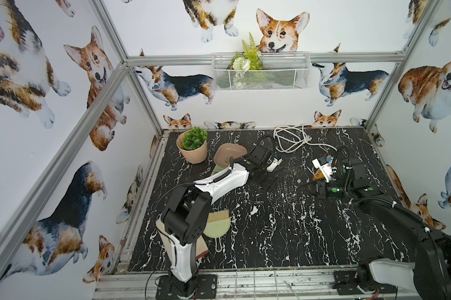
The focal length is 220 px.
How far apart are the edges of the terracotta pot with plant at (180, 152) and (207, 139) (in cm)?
13.5
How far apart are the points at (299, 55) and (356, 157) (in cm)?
57.5
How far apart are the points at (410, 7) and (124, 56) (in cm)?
113.5
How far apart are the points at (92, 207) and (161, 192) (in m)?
0.288
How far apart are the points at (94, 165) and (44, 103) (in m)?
0.246
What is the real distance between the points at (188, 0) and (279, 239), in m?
0.954
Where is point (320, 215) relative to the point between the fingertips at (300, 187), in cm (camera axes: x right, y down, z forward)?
10.4, 13.7, 10.4
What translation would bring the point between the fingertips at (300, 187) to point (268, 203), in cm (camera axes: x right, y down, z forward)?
-11.1, 9.7, 13.8
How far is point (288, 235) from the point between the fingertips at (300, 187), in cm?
20.9
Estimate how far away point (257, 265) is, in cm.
80.1
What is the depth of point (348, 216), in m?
0.917
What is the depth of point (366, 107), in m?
1.179
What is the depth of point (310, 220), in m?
0.904
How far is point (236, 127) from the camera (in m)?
1.267
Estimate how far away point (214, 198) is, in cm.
55.6
